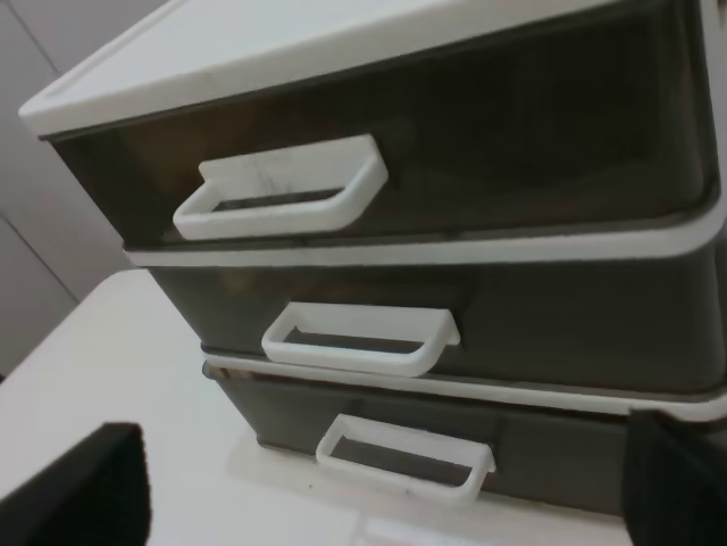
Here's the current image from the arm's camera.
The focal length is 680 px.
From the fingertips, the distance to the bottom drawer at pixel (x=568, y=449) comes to 24.3 centimetres.
